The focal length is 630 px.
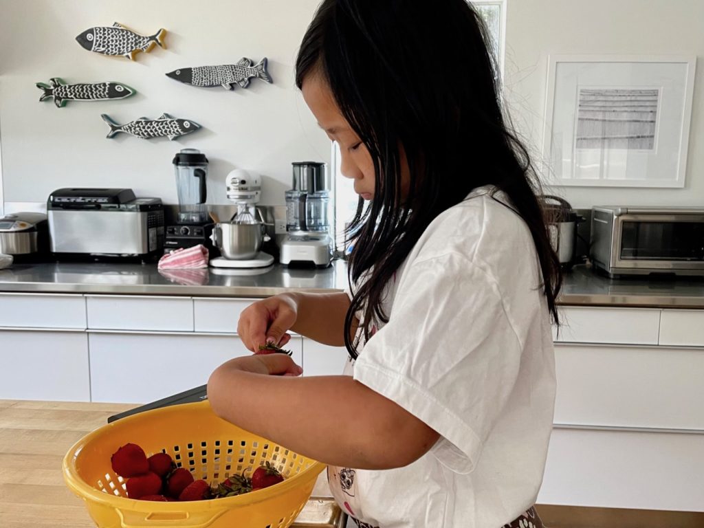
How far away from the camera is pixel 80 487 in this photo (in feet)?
1.87

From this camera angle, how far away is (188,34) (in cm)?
263

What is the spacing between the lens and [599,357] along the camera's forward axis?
2000mm

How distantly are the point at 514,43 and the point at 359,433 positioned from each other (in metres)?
2.32

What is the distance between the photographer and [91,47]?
2.65 meters

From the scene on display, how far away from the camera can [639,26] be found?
2424 mm

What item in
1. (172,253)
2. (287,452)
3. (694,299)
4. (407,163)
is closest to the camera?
(407,163)

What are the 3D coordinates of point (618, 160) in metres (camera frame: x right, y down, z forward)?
(1.06, -0.41, 2.50)

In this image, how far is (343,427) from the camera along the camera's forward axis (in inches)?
19.3

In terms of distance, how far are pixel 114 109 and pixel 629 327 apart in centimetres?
220

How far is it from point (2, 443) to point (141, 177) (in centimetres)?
191

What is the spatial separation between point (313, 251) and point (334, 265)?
17cm

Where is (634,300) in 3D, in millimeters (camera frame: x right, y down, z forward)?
(877, 114, 1953)

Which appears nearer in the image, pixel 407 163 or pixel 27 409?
pixel 407 163

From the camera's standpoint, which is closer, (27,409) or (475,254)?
(475,254)

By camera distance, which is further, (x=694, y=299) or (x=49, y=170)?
(x=49, y=170)

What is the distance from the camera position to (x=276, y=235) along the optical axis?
273 centimetres

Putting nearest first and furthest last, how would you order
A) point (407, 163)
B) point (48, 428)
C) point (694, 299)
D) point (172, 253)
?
point (407, 163), point (48, 428), point (694, 299), point (172, 253)

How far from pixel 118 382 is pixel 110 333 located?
0.59 feet

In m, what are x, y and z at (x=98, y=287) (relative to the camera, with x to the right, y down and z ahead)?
(-0.86, 0.08, 2.13)

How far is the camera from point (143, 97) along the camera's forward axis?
269 centimetres

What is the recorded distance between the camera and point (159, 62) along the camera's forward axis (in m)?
2.66

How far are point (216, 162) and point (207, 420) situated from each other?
201cm
